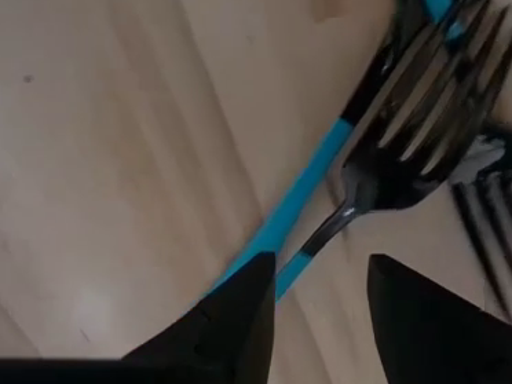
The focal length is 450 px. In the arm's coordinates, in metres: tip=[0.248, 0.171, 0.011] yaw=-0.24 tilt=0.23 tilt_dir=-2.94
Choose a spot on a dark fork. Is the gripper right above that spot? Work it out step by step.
Dark fork: pixel (388, 179)
Going straight down, the gripper lands at: (339, 237)
Offset right in the picture ≈ 0.012 m
Offset up in the picture ≈ 0.024 m
Picture right, in the arm's axes = (cos(yaw), sin(yaw)) = (cos(-0.24), sin(-0.24)) = (0.971, -0.238)
Picture up, in the arm's axes = (-sin(yaw), cos(yaw)) = (0.238, 0.971)
Move = offset right · picture right + offset up · picture up = 0.012 · (0.971, -0.238) + 0.024 · (0.238, 0.971) = (0.017, 0.020) m
New position = tip + move = (0.248, 0.171) + (0.017, 0.020) = (0.265, 0.191) m
Distance to move = √(0.017² + 0.020²) = 0.026 m
Lined up (within 0.02 m)? 0.026 ≥ 0.02, so no
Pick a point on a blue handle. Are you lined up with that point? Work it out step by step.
Blue handle: pixel (269, 238)
Going straight down, the gripper lands at: (339, 237)
Offset right in the picture ≈ -0.021 m
Offset up in the picture ≈ -0.003 m
Picture right, in the arm's axes = (cos(yaw), sin(yaw)) = (cos(-0.24), sin(-0.24)) = (0.971, -0.238)
Picture up, in the arm's axes = (-sin(yaw), cos(yaw)) = (0.238, 0.971)
Move = offset right · picture right + offset up · picture up = -0.021 · (0.971, -0.238) + (-0.003) · (0.238, 0.971) = (-0.021, 0.002) m
New position = tip + move = (0.248, 0.171) + (-0.021, 0.002) = (0.227, 0.173) m
Distance to move = √((-0.021)² + 0.002²) = 0.021 m
Lined up (within 0.02 m)? 0.021 ≥ 0.02, so no
